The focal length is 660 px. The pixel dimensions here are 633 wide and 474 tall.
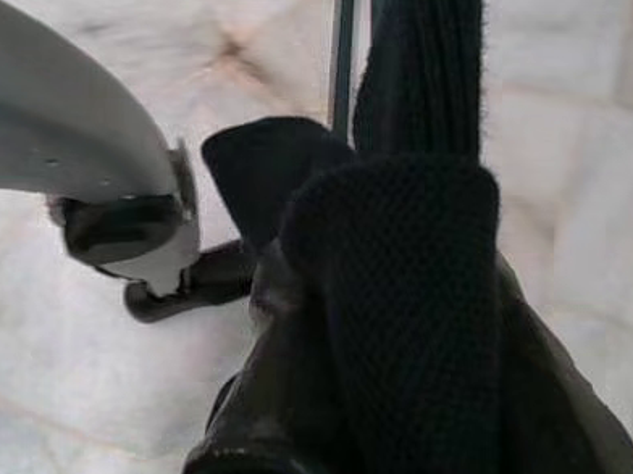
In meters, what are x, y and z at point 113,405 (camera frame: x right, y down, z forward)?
(-0.236, 0.196, 0.750)

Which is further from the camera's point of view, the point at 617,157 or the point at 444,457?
the point at 617,157

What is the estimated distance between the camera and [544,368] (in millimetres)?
64

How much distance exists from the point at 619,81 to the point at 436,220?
2.991 ft

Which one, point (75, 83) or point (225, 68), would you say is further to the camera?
point (225, 68)

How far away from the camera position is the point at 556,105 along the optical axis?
0.851 meters

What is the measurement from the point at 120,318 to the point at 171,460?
177 millimetres

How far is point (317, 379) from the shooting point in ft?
0.214

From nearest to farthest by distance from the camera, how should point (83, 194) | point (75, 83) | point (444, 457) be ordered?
point (444, 457)
point (75, 83)
point (83, 194)

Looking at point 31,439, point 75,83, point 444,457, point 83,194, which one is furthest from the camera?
point 31,439

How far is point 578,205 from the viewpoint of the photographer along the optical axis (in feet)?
2.640

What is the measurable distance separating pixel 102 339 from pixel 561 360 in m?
0.768

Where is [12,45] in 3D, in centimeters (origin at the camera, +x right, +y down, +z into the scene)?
(-13.5, -8.5, 28.0)

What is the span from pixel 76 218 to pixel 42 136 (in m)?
0.101

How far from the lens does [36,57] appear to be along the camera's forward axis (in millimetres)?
293

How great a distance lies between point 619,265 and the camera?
78.0 cm

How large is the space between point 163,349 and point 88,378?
0.096m

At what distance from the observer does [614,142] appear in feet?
2.724

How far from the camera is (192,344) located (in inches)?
30.15

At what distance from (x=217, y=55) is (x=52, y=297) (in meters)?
0.392

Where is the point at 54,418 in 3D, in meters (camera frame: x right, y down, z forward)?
(-0.306, 0.212, 0.750)

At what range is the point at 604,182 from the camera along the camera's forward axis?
32.00 inches
